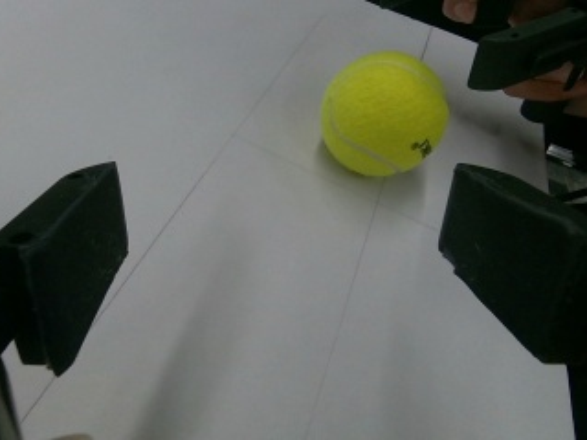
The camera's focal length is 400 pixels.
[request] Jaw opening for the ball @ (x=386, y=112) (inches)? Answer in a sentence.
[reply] Width-wise, the ball @ (x=386, y=112) comes in at 2.5in.
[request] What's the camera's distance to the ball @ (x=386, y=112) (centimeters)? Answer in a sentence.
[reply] The ball @ (x=386, y=112) appears at a camera distance of 19.1cm.
